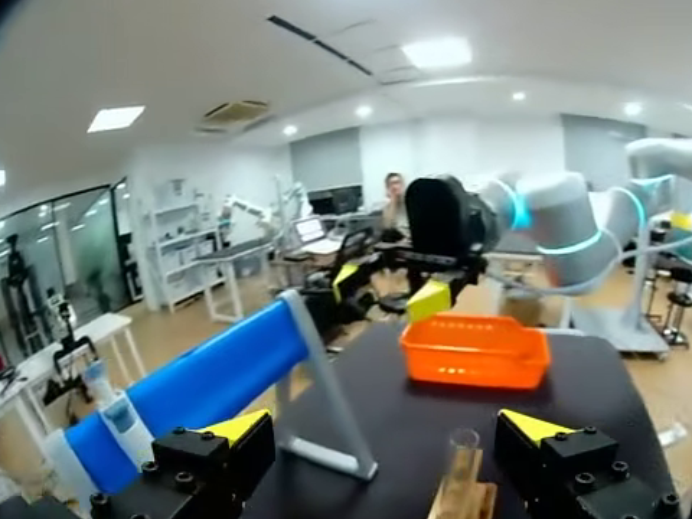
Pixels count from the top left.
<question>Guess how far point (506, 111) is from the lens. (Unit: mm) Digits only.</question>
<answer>4271</answer>
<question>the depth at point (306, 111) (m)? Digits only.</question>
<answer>4.075</answer>
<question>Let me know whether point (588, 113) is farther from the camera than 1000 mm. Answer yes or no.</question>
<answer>yes</answer>
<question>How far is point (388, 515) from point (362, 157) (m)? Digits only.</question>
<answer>5.931</answer>
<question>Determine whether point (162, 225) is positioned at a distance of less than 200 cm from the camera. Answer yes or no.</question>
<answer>no</answer>
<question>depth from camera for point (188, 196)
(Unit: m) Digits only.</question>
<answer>4.427</answer>
